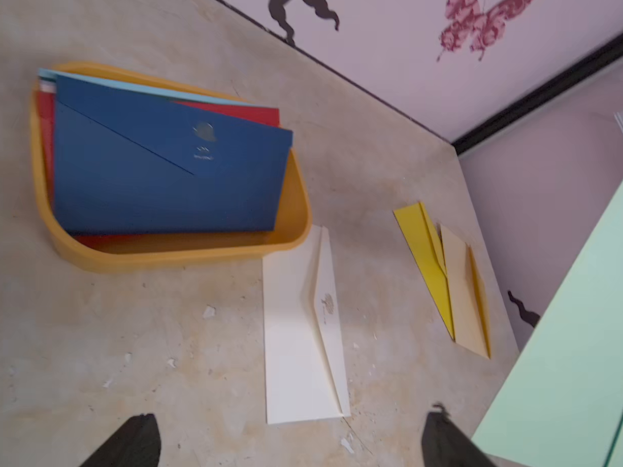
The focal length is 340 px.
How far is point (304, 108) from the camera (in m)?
0.55
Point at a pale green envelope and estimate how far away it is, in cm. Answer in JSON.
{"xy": [609, 375], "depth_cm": 18.0}
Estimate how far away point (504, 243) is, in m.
0.81
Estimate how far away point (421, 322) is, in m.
0.53
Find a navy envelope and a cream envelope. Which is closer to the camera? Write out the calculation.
Navy envelope: pixel (162, 166), depth ≈ 28.5 cm
Cream envelope: pixel (301, 308), depth ≈ 39.9 cm
Comparison: 28.5 < 39.9
Closer to the camera: navy envelope
